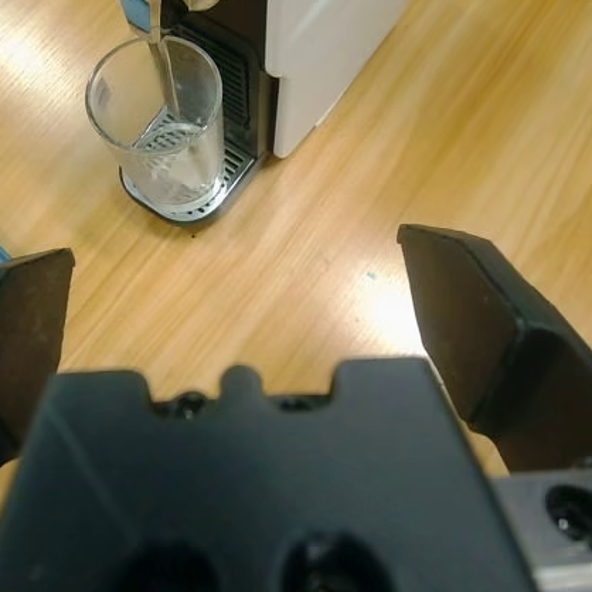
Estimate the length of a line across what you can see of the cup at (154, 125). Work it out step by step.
Actual size ~ 7.2 cm
Opposite edges: (94, 127), (220, 123)
Size in pixels = sqrt((220 - 94)**2 + (127 - 123)**2) = 126 px
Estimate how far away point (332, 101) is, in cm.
33.0
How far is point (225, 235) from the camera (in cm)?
31.5
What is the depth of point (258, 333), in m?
0.295
